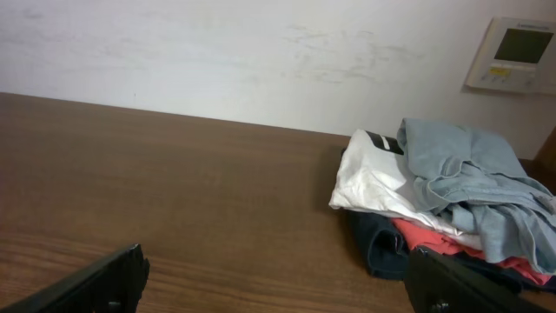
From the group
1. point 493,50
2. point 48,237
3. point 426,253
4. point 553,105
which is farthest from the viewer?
point 553,105

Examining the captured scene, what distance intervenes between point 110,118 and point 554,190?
2.865ft

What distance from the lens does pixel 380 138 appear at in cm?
45.0

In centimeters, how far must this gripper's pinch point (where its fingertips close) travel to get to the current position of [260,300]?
19.8

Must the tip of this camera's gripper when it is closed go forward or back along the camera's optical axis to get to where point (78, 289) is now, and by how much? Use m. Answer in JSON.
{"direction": "back", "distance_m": 0.031}

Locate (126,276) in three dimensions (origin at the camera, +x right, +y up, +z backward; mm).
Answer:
(-44, -36, -83)

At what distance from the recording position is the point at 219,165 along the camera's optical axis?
46.6 centimetres

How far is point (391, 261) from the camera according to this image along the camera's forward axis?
298 millimetres

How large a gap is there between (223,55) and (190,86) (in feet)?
0.332

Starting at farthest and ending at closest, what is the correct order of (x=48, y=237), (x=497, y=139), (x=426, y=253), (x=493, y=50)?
(x=493, y=50) → (x=497, y=139) → (x=48, y=237) → (x=426, y=253)

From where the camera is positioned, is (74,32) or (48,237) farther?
(74,32)

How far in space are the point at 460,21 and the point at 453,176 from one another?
0.360 metres

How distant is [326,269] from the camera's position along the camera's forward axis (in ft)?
0.999

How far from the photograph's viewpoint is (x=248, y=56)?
22.15 inches

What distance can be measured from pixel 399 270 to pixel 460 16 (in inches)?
18.32

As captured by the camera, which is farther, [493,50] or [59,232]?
[493,50]

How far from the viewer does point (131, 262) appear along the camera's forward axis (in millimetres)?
86

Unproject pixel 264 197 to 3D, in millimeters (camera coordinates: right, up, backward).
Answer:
(-16, -60, -403)

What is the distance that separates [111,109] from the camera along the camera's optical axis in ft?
2.024

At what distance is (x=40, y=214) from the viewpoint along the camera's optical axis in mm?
331

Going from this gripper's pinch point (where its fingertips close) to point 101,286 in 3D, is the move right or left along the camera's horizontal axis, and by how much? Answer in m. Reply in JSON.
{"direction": "left", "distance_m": 0.044}

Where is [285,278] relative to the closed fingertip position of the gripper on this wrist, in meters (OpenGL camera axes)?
(0.010, -0.091, -0.193)

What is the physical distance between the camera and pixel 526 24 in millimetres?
485

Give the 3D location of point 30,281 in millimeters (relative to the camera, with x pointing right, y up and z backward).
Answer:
(-226, -116, -258)

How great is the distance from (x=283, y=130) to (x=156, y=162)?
0.887 feet

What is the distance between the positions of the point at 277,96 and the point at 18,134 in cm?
47.3

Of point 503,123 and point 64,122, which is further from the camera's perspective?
point 503,123
